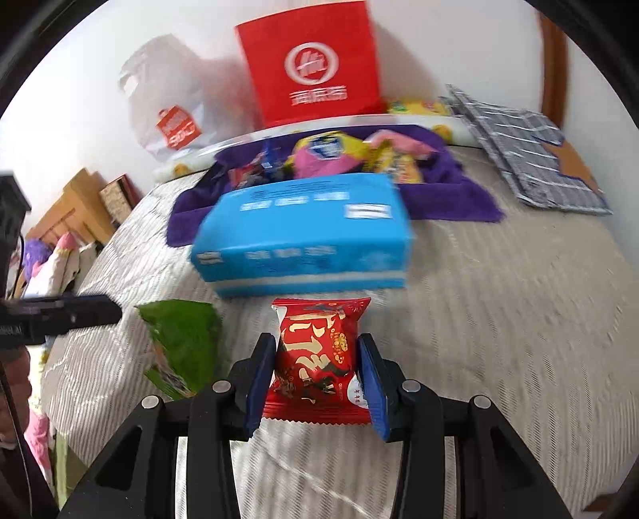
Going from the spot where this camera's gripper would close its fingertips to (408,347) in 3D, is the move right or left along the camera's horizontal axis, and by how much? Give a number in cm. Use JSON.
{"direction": "right", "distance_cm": 6.0}

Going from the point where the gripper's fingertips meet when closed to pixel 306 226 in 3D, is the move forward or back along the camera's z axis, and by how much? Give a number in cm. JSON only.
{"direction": "forward", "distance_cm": 2.5}

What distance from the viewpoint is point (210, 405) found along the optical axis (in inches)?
2.60

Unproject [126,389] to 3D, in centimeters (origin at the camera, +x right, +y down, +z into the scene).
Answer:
(-17.3, 10.2, 15.7)

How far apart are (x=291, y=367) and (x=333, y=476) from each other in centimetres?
7.8

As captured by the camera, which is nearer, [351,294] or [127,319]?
[351,294]

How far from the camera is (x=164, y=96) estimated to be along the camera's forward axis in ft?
0.969

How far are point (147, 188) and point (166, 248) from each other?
0.599m

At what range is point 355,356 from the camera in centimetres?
10.6

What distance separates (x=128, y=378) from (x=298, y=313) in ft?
0.623

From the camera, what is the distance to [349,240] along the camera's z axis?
14.4 centimetres

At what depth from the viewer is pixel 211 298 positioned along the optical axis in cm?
20.9

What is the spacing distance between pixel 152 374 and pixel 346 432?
0.151 metres

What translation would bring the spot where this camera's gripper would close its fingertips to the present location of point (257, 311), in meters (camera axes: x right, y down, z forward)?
(-0.047, -0.010, 0.059)

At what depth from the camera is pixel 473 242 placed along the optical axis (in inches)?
7.75

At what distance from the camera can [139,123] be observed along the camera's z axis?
1.120ft

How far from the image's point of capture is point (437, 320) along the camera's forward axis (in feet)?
0.518

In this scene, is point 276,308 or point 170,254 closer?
point 276,308

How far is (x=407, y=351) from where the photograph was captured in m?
0.148

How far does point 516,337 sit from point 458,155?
315mm

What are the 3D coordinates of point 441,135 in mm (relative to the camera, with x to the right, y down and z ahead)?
(211, -239, 322)

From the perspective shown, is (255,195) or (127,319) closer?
(255,195)

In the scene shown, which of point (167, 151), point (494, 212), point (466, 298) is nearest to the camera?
point (466, 298)

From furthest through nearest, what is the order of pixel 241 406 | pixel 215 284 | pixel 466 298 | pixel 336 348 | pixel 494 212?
pixel 494 212, pixel 215 284, pixel 466 298, pixel 336 348, pixel 241 406

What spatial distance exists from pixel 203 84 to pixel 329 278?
438 millimetres

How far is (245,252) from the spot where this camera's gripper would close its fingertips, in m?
0.077

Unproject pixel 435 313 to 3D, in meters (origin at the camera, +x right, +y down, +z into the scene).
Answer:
(0.086, 0.025, 0.162)
